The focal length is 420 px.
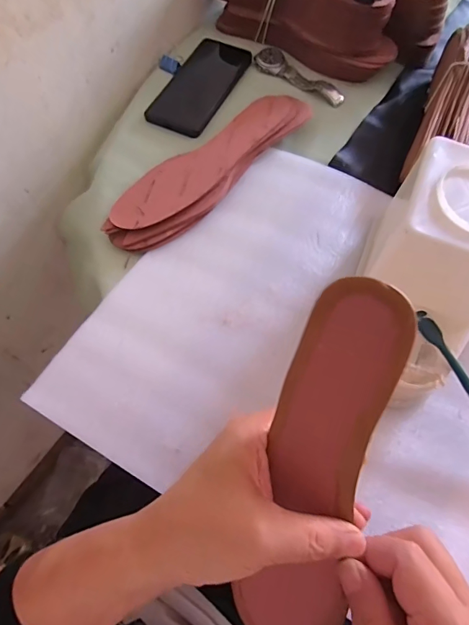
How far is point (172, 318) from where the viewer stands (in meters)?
0.376

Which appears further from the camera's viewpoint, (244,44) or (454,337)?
(244,44)

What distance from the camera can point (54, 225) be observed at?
0.565 meters

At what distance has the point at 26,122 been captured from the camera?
17.56 inches

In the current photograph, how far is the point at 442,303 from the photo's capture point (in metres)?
0.329

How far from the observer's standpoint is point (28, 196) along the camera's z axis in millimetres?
503

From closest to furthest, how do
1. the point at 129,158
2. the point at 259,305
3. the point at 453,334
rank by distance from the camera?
the point at 453,334 < the point at 259,305 < the point at 129,158

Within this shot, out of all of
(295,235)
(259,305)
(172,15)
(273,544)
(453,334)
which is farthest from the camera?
(172,15)

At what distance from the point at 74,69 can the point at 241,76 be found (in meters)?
0.212

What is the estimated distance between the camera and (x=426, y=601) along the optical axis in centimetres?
20.9

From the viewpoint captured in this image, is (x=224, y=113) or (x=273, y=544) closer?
(x=273, y=544)

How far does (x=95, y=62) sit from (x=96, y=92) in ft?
0.107

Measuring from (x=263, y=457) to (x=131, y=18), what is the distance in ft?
1.712

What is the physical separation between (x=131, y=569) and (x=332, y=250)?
1.045 feet

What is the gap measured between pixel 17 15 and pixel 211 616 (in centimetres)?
60.5

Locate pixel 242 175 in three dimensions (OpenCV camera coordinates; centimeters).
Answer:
(0.9, -15.2, 45.9)

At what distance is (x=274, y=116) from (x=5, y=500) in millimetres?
909

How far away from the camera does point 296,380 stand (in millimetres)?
233

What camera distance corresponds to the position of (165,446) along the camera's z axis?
0.333m

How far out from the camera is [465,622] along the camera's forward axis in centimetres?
20.3

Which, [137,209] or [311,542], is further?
[137,209]

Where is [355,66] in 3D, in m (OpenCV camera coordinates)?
(0.155, -0.317, 0.535)

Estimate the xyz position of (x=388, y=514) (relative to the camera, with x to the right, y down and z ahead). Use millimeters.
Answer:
(119, 156, 321)
